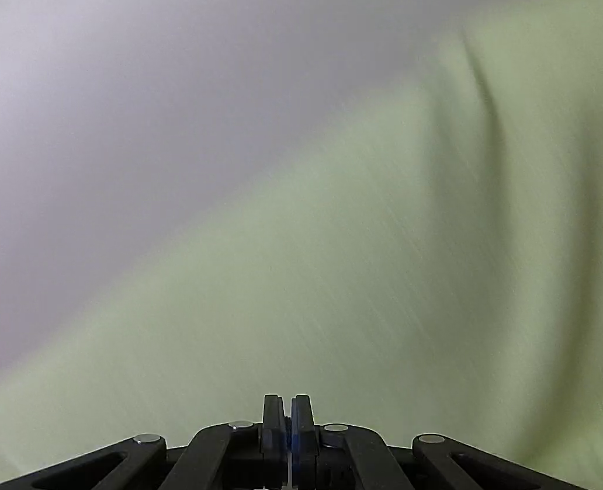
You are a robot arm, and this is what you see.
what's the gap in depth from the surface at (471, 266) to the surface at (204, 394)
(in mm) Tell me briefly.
Estimated 95 mm.
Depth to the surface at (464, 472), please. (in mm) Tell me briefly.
I'd estimate 70 mm.
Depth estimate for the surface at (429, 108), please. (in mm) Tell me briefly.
390 mm from the camera.
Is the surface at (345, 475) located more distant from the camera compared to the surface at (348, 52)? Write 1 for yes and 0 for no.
0
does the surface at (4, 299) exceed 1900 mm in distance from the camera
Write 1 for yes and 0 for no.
0
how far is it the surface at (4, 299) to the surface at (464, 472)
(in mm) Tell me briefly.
They're about 1139 mm apart.
